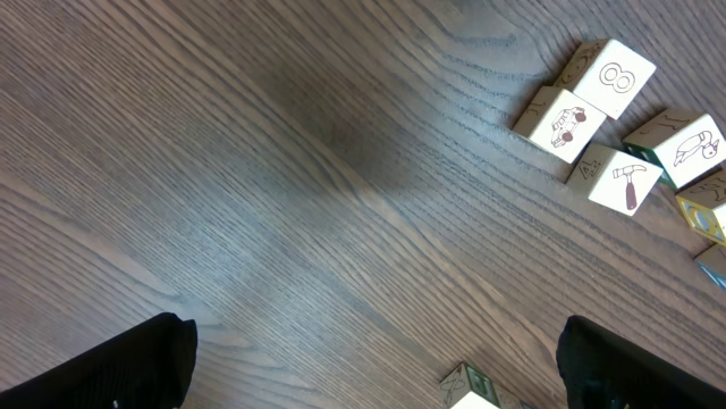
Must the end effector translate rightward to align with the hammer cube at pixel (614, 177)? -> Yep.
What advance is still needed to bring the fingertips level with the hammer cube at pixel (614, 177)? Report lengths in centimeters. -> Close to 12.2 cm.
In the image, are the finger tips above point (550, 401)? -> Yep.
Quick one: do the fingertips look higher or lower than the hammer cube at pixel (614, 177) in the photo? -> The fingertips are lower in the photo.
